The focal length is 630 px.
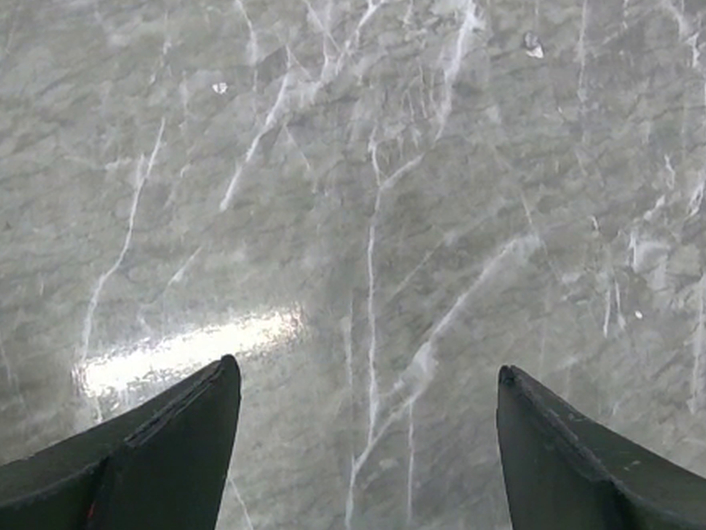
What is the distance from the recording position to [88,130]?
33.6 centimetres

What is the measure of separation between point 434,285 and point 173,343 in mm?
136

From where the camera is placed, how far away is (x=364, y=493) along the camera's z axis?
308 mm

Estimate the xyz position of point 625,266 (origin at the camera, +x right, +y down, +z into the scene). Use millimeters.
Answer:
(150, 1, 336)

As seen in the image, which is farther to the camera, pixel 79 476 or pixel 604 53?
pixel 604 53

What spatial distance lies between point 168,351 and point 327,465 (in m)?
0.098

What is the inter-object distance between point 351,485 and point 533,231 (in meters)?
0.165

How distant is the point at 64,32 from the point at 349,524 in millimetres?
295

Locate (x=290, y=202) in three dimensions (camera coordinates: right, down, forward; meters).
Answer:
(-0.032, -0.032, 0.334)

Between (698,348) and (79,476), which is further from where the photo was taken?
(698,348)

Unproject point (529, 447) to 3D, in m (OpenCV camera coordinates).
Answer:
(0.032, 0.033, 0.111)

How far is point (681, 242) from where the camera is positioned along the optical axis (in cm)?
34.0

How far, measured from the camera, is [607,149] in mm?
348

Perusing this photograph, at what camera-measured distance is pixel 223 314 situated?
0.322 meters

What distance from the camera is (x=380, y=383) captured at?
318 mm

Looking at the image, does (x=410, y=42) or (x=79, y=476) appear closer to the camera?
(x=79, y=476)

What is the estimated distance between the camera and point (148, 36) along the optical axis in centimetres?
34.8

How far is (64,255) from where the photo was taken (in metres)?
0.324

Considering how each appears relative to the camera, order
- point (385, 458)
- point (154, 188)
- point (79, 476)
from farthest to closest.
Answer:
point (154, 188)
point (385, 458)
point (79, 476)

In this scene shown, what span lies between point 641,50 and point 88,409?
1.179ft

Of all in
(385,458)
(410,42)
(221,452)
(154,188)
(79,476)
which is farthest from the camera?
(410,42)

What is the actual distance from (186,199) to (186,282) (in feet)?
0.143

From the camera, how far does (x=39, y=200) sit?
0.328 metres
